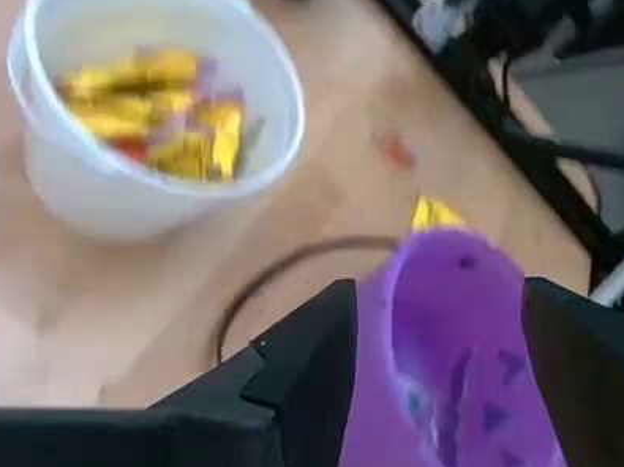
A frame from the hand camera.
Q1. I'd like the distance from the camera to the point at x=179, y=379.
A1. About 33.9 cm.

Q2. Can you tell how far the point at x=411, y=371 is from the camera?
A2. About 43.2 cm.

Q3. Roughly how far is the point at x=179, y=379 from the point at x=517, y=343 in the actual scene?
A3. About 24.4 cm.

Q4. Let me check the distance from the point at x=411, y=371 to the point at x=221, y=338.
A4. About 16.7 cm.

